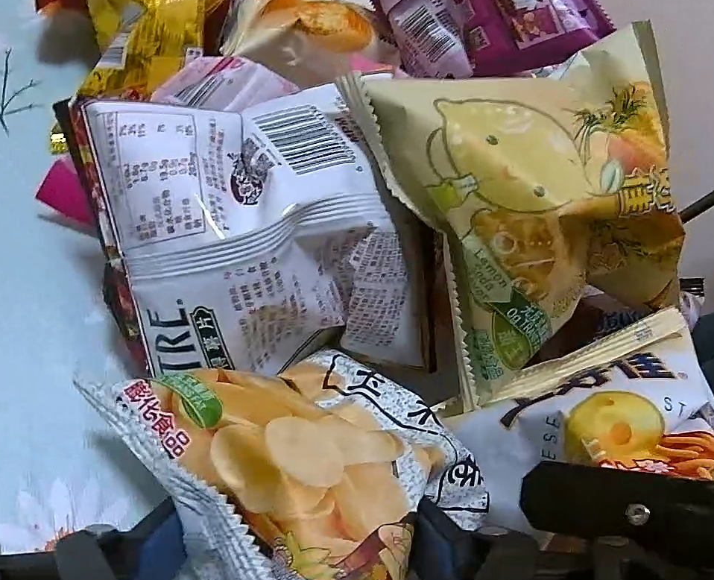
Operator: Estimate the camera's range to the point at (390,200).
Robot: 16.1 cm
Operator: For this image, determine the depth of the white bag seen at (233,222). (Use "null" if it's out of view.)
Robot: 14.6 cm
Operator: Where in the image do you see a potato chip bag, and how far from the camera (in cm)? (Use "null" if it's out of view.)
Robot: (308,461), 12.4 cm
